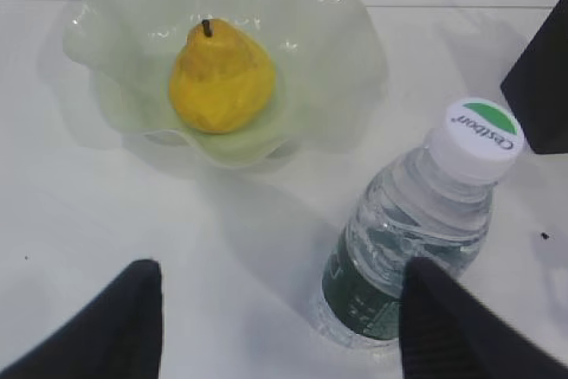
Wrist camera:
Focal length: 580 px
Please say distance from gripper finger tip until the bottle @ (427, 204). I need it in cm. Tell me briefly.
The fingertips are 13.5 cm from the bottle @ (427, 204).
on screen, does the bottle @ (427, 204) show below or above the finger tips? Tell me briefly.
In the frame, the bottle @ (427, 204) is above the finger tips.
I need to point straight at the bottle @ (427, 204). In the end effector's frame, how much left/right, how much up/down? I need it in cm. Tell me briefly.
It's 6.1 cm to the right and 3.2 cm down.
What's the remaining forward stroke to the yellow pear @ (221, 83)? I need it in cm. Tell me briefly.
The yellow pear @ (221, 83): 26.0 cm.
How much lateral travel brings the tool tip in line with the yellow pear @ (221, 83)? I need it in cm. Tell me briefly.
Just about 3.6 cm to the left.
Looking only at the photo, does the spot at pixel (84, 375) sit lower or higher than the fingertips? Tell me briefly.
The spot at pixel (84, 375) is lower in the photo.
